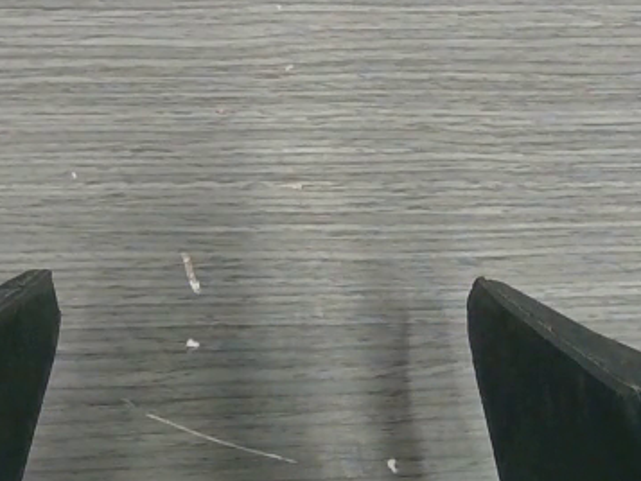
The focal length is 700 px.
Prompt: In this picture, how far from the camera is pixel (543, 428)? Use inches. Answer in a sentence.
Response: The depth of pixel (543, 428) is 4.5in.

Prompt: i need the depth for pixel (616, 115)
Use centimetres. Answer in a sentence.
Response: Seen from the camera, pixel (616, 115) lies at a depth of 19.9cm.

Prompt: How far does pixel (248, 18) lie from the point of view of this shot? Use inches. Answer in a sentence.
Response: In camera coordinates, pixel (248, 18) has a depth of 7.7in.

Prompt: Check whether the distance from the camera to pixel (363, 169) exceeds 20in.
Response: Nope

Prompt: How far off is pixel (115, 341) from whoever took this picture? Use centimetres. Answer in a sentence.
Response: From the viewpoint of this photo, pixel (115, 341) is 16.9cm away.

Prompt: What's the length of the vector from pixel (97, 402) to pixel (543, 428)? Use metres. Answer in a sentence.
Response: The straight-line distance between pixel (97, 402) and pixel (543, 428) is 0.102m.

